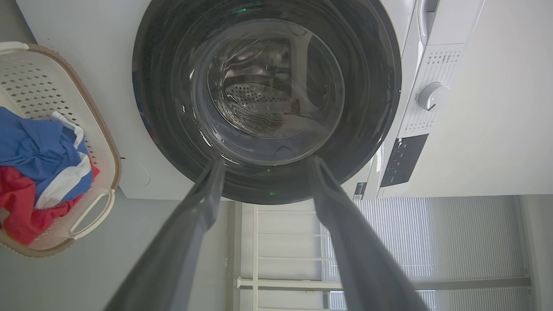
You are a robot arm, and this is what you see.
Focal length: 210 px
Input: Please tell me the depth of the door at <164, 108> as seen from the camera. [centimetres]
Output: 41.7
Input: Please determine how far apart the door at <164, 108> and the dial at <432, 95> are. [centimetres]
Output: 53.6
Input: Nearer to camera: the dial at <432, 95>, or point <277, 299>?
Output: dial at <432, 95>
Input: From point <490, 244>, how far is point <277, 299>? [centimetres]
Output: 197.8
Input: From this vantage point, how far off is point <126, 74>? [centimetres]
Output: 42.2
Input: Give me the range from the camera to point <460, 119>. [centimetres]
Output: 47.9
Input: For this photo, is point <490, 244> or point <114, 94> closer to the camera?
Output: point <114, 94>
